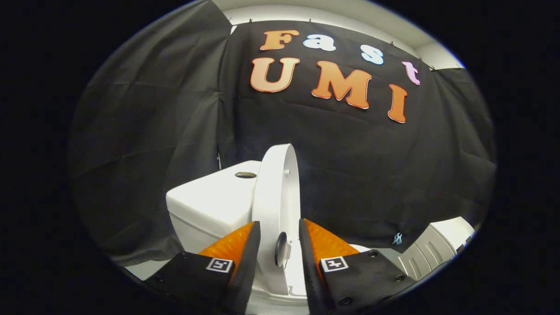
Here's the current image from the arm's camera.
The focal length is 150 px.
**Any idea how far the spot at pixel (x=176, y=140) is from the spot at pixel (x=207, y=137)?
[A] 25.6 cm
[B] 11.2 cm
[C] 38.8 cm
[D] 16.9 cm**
A

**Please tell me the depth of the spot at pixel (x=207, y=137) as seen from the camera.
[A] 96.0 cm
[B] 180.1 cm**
A

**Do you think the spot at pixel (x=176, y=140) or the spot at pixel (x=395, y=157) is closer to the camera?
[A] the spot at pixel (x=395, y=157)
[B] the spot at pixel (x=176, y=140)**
B

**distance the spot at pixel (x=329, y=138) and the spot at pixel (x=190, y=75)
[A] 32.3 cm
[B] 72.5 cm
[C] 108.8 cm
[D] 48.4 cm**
C

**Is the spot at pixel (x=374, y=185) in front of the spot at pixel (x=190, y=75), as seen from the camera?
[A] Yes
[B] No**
B

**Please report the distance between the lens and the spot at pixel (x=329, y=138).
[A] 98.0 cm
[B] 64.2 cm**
A

